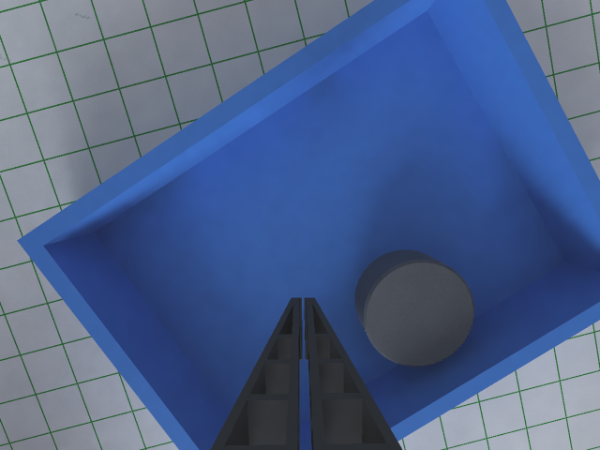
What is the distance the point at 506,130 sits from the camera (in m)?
0.134

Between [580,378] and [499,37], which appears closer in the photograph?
[499,37]

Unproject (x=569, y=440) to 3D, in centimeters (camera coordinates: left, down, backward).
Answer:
(-12.6, 10.0, -16.4)

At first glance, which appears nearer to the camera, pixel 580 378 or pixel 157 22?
pixel 157 22

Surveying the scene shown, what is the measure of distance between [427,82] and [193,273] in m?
0.122

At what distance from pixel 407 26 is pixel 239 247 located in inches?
4.30

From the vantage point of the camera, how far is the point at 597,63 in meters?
0.143

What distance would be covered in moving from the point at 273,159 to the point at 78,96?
0.081 meters

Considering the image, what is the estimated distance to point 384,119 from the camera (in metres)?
0.140

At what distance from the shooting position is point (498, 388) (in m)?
0.160

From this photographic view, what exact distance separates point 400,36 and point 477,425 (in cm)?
17.3

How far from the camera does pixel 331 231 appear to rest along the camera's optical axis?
0.145 metres

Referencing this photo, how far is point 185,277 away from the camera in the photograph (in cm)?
14.6

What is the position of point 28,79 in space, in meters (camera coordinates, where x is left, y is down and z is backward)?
(0.106, -0.057, -0.138)

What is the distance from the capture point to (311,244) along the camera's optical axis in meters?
0.146

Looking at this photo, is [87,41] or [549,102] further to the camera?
[87,41]

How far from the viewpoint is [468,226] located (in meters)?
0.147
